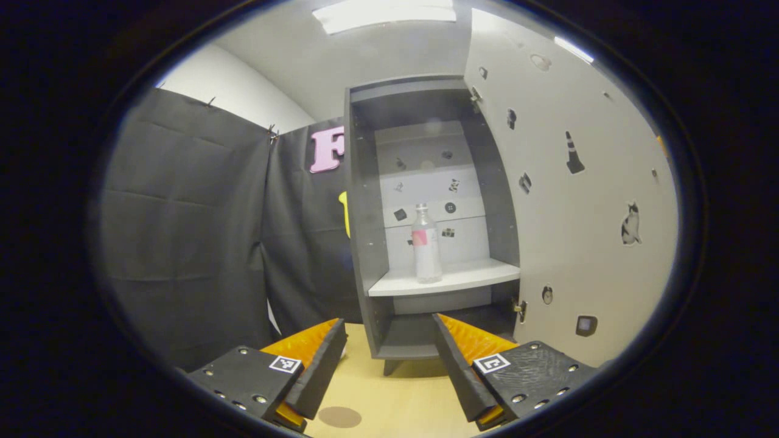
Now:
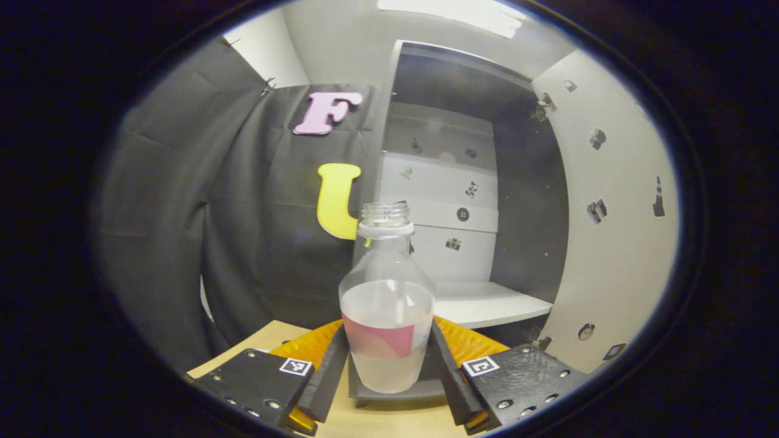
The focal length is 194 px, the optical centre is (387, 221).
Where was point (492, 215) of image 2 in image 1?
[476, 202]
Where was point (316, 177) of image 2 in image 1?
[339, 204]
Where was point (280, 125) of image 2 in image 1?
[298, 168]
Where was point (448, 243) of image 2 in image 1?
[443, 233]
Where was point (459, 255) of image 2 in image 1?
[455, 240]
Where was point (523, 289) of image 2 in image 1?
[506, 260]
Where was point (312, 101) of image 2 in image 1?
[315, 141]
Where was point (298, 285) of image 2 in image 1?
[346, 288]
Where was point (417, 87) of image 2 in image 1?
[382, 115]
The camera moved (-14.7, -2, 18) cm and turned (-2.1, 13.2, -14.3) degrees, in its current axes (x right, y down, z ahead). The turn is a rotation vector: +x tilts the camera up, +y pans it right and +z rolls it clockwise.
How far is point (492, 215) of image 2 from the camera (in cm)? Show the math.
In image 1: (476, 202)
Lens distortion: too large to triangulate
Depth ~ 56.9 cm
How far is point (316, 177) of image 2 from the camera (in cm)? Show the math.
In image 1: (339, 204)
Lens distortion: too large to triangulate
Depth ~ 76.8 cm
